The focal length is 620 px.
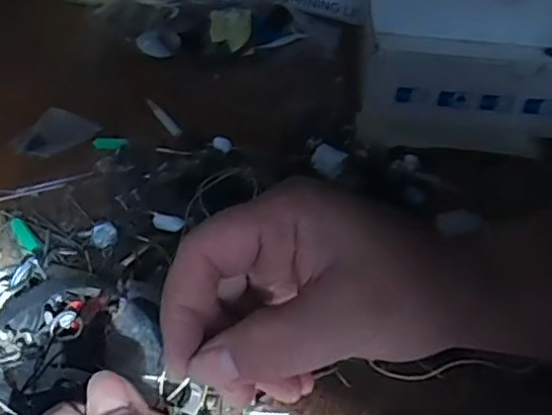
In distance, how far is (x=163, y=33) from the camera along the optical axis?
50.1cm

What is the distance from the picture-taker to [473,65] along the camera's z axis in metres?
0.433

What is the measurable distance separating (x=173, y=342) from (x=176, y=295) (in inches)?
0.59

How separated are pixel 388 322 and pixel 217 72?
327 mm

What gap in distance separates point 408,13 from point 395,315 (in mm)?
420

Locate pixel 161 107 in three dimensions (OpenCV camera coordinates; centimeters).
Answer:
(-8.3, -7.2, 43.8)

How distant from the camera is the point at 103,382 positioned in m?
0.184

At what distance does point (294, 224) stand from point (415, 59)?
267mm

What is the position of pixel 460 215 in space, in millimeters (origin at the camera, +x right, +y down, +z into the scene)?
(104, 3, 379)

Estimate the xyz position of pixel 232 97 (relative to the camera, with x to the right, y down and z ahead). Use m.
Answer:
(-0.033, -0.081, 0.452)

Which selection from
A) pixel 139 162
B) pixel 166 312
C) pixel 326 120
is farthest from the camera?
pixel 326 120

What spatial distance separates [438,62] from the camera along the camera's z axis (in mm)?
433

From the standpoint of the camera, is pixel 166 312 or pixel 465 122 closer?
pixel 166 312

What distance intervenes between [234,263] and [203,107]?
251mm

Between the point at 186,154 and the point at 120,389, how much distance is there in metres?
0.232

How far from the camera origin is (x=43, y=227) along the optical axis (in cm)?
32.8

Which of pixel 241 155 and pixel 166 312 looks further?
pixel 241 155

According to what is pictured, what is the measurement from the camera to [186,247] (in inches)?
8.15

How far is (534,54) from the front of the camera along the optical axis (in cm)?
57.0

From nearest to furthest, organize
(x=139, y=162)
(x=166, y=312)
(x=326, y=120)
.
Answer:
(x=166, y=312)
(x=139, y=162)
(x=326, y=120)

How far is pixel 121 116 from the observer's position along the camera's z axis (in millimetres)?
427

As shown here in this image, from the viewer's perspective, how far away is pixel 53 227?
33.1 cm

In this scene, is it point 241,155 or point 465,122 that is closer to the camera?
point 241,155
